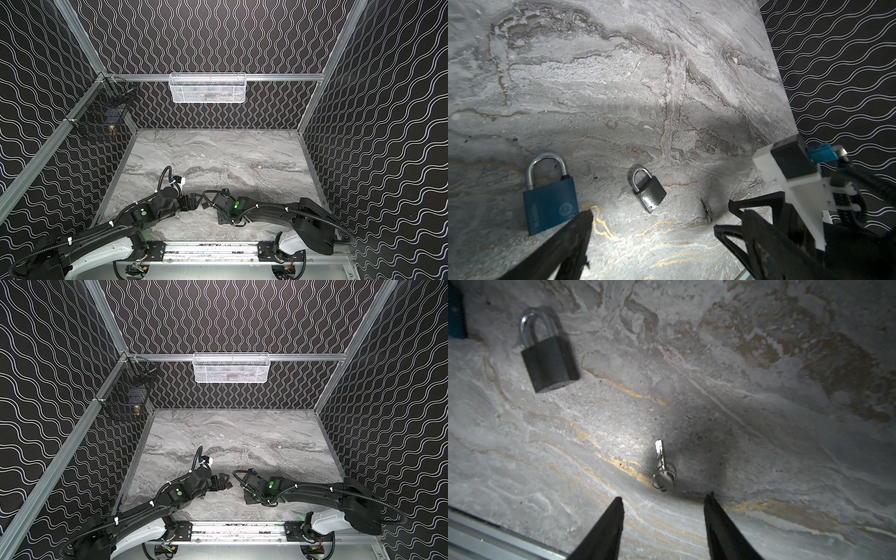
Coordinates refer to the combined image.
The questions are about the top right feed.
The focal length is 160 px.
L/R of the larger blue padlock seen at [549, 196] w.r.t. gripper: left
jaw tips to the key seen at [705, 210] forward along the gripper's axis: 11 cm
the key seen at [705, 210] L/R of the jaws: right
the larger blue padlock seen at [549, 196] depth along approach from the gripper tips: 4 cm
